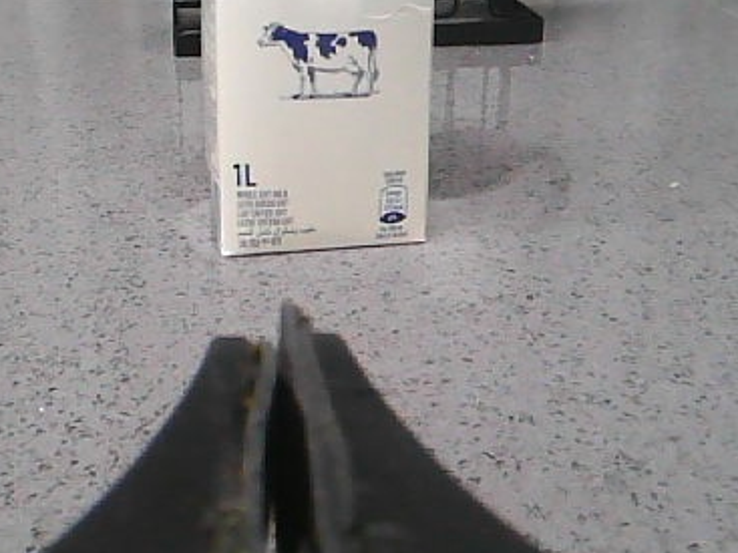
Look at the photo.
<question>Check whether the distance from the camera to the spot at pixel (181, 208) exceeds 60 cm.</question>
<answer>No.</answer>
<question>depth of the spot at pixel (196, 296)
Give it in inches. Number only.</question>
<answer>12.7</answer>
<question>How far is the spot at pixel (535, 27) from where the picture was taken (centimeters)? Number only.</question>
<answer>61.8</answer>
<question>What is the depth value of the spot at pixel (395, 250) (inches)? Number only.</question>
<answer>14.1</answer>
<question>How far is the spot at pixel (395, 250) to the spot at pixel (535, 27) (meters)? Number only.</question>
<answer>0.314</answer>
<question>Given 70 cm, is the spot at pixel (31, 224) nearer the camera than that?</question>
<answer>Yes.</answer>
